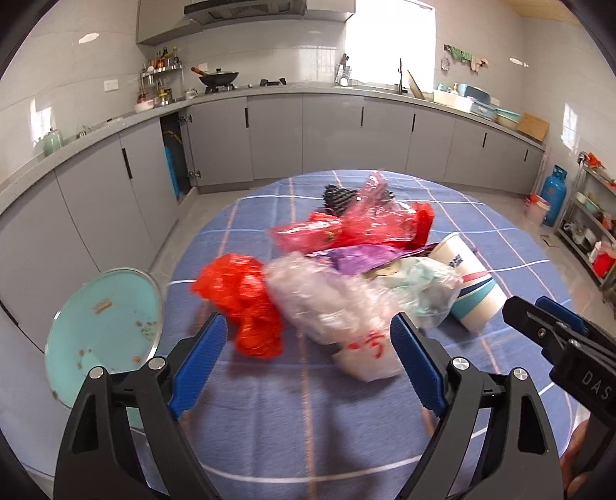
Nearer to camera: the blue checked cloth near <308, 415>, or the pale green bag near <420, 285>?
The blue checked cloth
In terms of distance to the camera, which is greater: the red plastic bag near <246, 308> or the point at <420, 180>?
The point at <420, 180>
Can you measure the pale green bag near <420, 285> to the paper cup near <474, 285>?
6.0 cm
